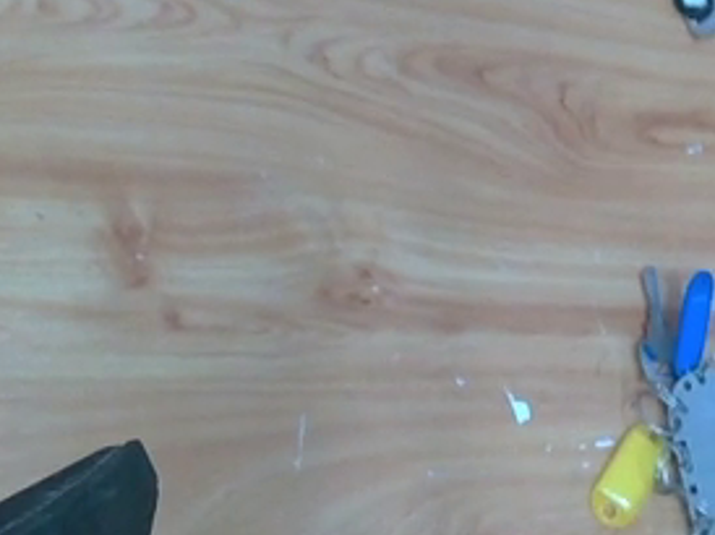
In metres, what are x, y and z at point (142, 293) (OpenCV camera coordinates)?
(-0.080, 0.010, 0.389)

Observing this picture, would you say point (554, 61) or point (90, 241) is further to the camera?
point (554, 61)

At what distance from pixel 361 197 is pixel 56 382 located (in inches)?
5.53

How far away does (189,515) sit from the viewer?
1.221 feet

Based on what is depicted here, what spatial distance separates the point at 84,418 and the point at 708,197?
29.8 centimetres

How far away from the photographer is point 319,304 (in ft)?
1.34

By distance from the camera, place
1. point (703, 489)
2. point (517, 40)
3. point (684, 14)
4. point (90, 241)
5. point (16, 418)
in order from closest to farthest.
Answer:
point (16, 418) → point (90, 241) → point (703, 489) → point (517, 40) → point (684, 14)

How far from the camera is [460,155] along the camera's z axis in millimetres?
444

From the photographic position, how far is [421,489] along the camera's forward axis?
399 millimetres

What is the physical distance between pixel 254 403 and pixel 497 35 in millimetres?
201

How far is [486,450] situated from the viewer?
411 mm

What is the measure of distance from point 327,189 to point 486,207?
0.231 feet

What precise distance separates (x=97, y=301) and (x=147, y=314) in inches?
0.72

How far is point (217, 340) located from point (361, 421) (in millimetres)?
64

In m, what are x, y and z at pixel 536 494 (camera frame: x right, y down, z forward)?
(0.074, 0.094, 0.412)

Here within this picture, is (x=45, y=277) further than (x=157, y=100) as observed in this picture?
No

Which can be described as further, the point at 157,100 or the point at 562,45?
the point at 562,45

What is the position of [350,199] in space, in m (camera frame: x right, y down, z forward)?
(-0.002, -0.027, 0.424)

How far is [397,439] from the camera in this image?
0.40 metres

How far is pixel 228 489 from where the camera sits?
37.8cm

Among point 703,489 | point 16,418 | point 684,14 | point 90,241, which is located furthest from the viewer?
point 684,14

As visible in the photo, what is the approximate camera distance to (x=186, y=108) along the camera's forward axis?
41.4 centimetres

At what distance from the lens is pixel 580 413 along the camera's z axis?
0.43 m
